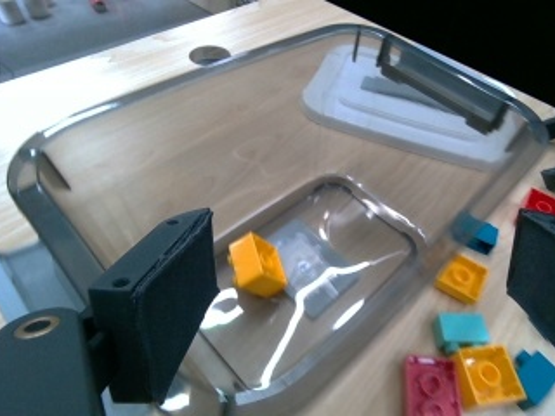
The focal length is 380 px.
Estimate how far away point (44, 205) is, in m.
0.140
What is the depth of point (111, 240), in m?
0.208
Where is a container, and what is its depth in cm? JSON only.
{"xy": [28, 186], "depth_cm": 14.4}
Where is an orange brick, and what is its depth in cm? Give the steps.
Pixel: (257, 262)
Edge pixels: (245, 234), (265, 297)
Size in pixels = √((265 − 245)² + (297 − 234)²) = 66 px
Real size ≈ 4.4 cm
Distance = focal length × real size ÷ size in pixels = 380 × 4.4 ÷ 66 = 25.3 cm
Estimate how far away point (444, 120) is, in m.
0.262
